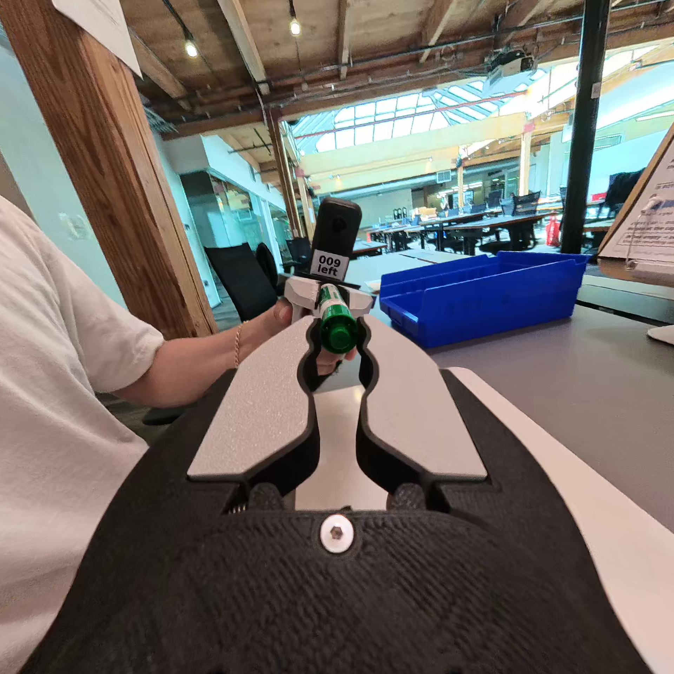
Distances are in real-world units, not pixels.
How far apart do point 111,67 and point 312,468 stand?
3.655 ft

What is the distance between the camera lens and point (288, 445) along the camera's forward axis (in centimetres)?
6.9

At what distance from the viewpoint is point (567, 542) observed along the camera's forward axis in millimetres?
52

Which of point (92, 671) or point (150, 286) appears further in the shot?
point (150, 286)

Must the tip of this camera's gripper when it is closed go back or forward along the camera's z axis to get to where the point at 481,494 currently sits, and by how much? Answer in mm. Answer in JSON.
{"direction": "back", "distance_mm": 85}

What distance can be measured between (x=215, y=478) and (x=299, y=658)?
0.04m

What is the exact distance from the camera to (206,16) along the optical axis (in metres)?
3.18

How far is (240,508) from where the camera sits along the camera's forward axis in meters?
0.06

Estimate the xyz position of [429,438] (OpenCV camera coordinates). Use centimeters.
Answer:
(2.3, 2.6, 7.1)

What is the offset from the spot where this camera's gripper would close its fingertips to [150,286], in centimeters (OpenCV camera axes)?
(-55.0, -14.0, 69.0)

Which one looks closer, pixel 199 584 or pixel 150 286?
pixel 199 584

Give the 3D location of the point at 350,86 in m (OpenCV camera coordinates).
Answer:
(0.220, -3.971, 4.490)

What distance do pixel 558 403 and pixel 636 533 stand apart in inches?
5.53

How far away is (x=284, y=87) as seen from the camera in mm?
4532

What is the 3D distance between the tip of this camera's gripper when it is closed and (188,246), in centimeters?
98.1

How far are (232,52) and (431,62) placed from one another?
297.2 centimetres

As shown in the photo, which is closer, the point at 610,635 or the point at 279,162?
the point at 610,635

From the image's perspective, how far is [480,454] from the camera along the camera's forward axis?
2.66 inches

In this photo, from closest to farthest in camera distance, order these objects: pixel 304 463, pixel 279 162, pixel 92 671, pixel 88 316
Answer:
pixel 92 671 < pixel 304 463 < pixel 88 316 < pixel 279 162

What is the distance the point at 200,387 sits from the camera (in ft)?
1.32

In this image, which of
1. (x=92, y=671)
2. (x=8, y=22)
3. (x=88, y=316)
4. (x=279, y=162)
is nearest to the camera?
(x=92, y=671)

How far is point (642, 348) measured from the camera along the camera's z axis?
0.36m

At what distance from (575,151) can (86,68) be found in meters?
1.24

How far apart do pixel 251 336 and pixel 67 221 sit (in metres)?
3.72

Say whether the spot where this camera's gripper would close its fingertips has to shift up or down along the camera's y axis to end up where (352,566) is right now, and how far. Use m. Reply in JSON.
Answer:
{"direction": "down", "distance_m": 0.045}

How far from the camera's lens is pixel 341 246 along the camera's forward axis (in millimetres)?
306

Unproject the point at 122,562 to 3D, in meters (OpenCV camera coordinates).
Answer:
(-0.038, 0.039, 0.049)
